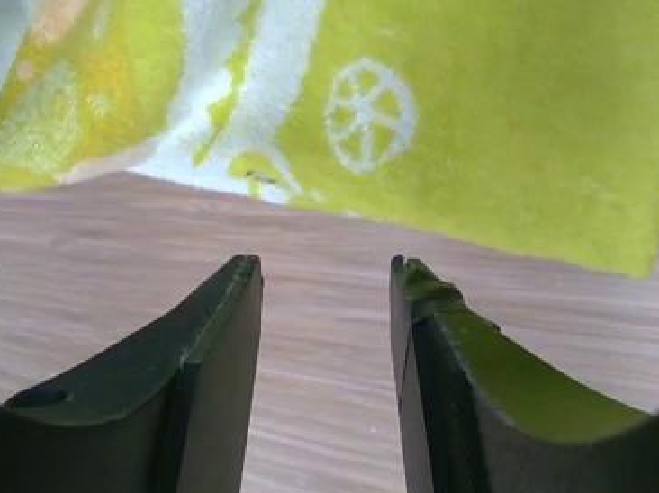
What's the distance from my viewpoint to the point at (72, 288) in metres? 0.336
Quick sanity check: the point at (425, 24) more than 0.3 m out from the camera? Return a boolean. false
How far away does the point at (467, 207) sit from the point where this was shot in metres? 0.198
Hey, which is nearer the camera, the point at (470, 242) or the point at (299, 414)? point at (470, 242)
Give me the depth of the point at (424, 450). Answer in metres. 0.097
